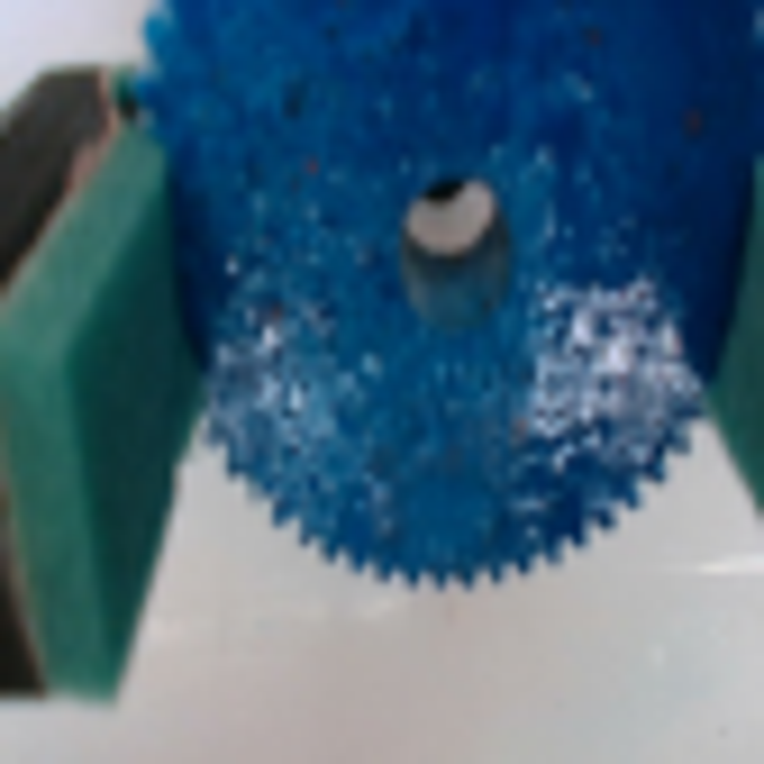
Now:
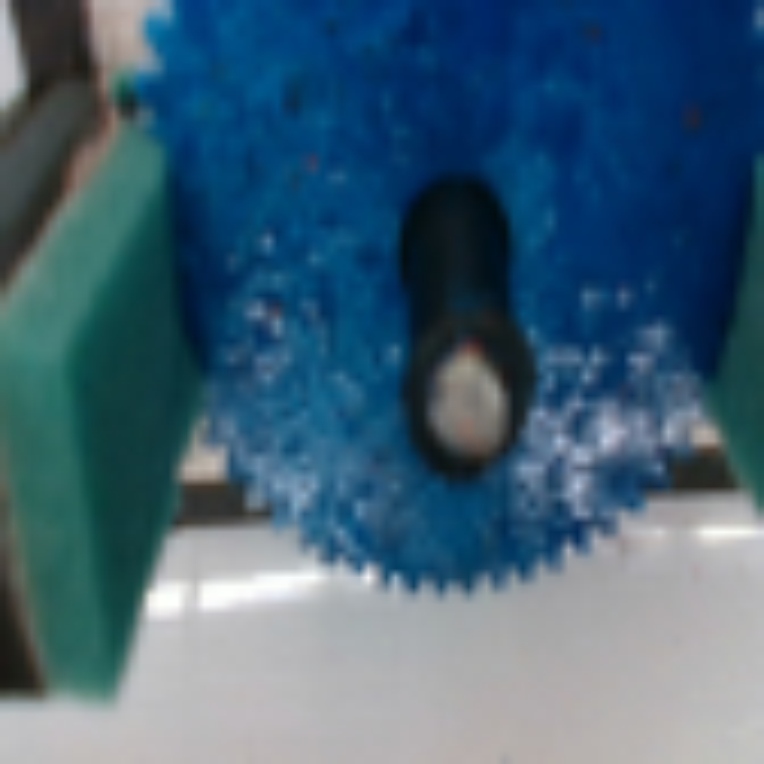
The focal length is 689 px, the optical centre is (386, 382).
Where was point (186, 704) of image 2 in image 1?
[224, 728]
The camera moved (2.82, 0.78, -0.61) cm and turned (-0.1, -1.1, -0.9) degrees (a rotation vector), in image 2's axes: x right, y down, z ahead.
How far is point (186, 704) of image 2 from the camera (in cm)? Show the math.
In image 1: (224, 728)
Lens distortion: too large to triangulate
Depth by eye: about 37.9 cm
